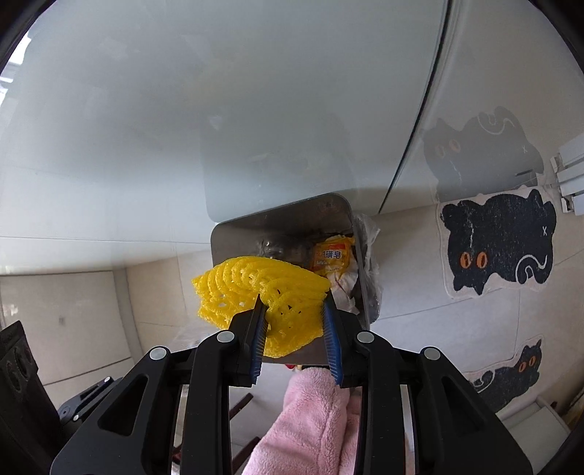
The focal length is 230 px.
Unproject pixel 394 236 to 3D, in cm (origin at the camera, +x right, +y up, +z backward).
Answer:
(27.3, 1.1, -55.3)

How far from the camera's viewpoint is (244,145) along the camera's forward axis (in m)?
0.12

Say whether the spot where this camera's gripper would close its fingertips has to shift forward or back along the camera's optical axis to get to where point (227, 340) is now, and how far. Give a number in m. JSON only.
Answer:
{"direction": "back", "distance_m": 0.059}

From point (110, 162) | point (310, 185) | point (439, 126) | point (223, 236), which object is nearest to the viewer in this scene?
point (110, 162)

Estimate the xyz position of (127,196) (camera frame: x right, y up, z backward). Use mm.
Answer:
(-126, 34, -136)

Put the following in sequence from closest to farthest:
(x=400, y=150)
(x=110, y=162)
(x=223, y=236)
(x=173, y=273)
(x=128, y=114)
1. (x=128, y=114)
2. (x=110, y=162)
3. (x=400, y=150)
4. (x=223, y=236)
5. (x=173, y=273)

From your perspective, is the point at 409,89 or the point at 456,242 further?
the point at 456,242

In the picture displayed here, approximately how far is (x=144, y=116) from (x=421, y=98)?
126 mm

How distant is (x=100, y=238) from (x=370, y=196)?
15.57 inches

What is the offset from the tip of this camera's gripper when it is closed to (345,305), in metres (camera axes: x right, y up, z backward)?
(0.097, -0.082, -0.259)

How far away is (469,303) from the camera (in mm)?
474

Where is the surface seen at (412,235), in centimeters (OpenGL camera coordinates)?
(32.1, 1.2, -53.8)

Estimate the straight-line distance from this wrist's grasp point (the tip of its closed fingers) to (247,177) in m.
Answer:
0.10

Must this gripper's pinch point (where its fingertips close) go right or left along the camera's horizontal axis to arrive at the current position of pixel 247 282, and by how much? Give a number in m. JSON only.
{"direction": "left", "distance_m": 0.024}

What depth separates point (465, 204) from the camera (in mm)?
485

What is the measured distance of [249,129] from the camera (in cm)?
10.0

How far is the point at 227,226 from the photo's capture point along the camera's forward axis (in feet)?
1.01

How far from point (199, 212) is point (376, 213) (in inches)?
15.18

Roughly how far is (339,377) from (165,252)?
24.42 inches

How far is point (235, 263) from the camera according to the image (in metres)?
0.12

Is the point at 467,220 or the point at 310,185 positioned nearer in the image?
the point at 310,185

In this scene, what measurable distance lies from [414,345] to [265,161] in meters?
0.64

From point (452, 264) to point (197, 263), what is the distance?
80.9 cm

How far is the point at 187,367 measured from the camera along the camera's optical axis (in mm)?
63

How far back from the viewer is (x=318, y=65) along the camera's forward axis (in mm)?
62

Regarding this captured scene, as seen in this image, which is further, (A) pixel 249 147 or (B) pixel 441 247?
(B) pixel 441 247

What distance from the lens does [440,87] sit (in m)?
0.07
